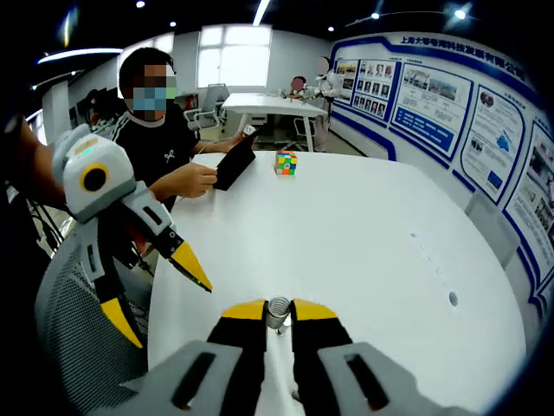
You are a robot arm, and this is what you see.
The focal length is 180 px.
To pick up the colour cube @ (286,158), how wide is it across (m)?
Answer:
Approximately 0.060 m.
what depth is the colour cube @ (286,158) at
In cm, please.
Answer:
Approximately 50.2 cm.
